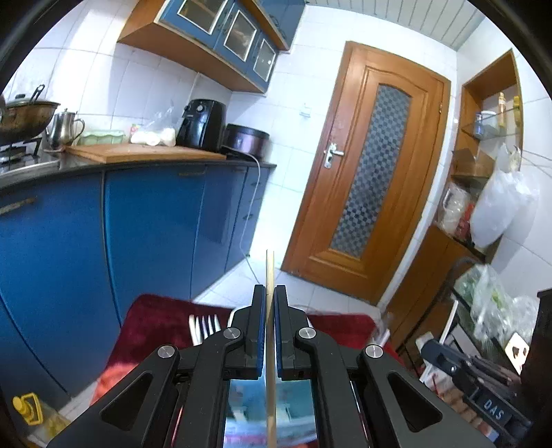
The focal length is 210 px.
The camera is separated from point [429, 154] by 111cm.
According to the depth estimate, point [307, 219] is 152cm from the camera.
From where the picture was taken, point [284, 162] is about 150cm away.
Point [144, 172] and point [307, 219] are 117cm apart.
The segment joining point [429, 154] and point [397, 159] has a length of 27cm.
